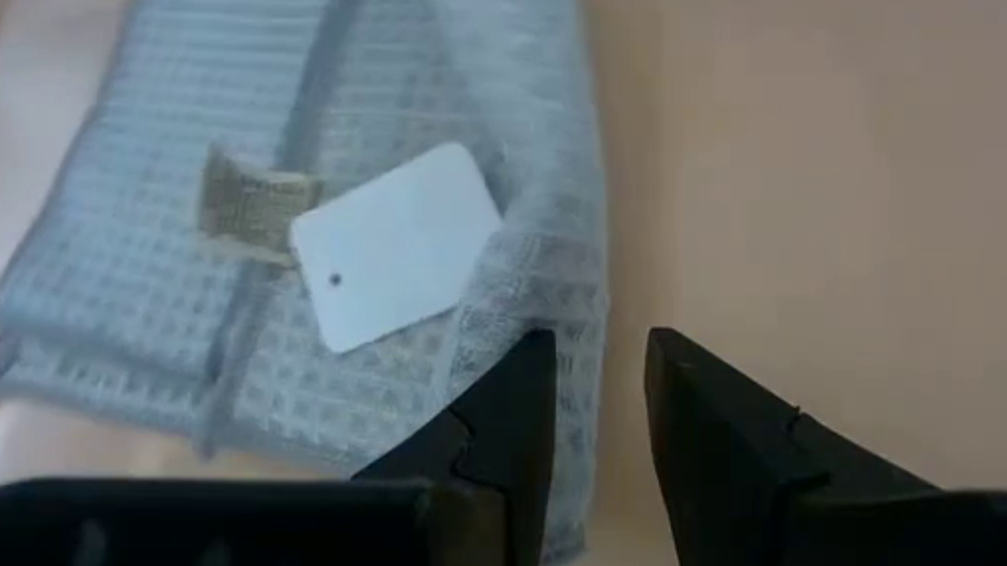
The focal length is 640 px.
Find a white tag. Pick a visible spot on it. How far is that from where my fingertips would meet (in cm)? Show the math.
Where the fingertips would meet: at (605, 358), depth ≈ 11.0 cm
White tag: at (388, 242), depth ≈ 15.6 cm
Forward = object depth - fingertip depth = 15.6 - 11.0 = 4.6 cm
Right of the fingertips ≈ -4.8 cm
Down from the fingertips ≈ -2.0 cm
Distance = sqrt(forward^2 + right^2 + down^2) = sqrt(4.6^2 + (-4.8)^2 + (-2.0)^2) = 6.9 cm
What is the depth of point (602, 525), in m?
0.127
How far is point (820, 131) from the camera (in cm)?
14.0
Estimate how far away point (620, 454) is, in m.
0.131
